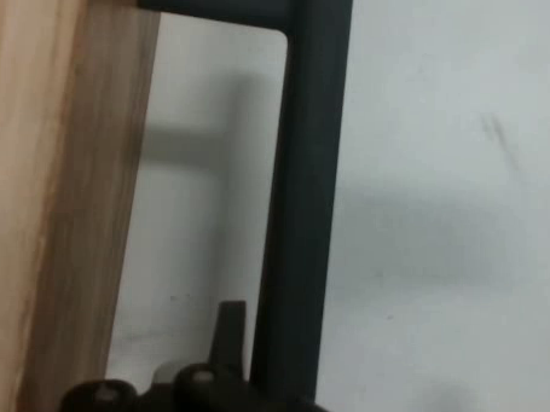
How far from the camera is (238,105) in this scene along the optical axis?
26.6cm

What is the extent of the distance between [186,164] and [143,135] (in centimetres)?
1.8

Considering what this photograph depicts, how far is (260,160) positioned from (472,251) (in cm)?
8.3

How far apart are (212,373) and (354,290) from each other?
134 mm

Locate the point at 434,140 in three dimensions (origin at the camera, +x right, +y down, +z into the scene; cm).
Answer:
(5.9, -2.4, 27.0)

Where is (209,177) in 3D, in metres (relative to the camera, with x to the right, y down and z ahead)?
(-0.023, -0.010, 0.261)

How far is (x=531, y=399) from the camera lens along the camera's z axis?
25.7 cm

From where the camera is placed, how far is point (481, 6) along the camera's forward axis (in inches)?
11.06

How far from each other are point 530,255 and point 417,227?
0.139 ft

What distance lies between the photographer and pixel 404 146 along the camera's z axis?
0.882ft

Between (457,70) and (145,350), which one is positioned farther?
(457,70)

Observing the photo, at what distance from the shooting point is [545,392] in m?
0.258

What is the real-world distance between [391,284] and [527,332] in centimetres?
5.2

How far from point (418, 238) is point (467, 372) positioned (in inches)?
1.94

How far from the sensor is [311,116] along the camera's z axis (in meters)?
0.154

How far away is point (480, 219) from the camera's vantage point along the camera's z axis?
0.875ft

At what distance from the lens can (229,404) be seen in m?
0.119

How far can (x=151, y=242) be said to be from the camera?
0.255 meters

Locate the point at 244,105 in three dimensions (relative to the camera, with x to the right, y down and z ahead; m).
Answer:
(-0.011, -0.037, 0.266)
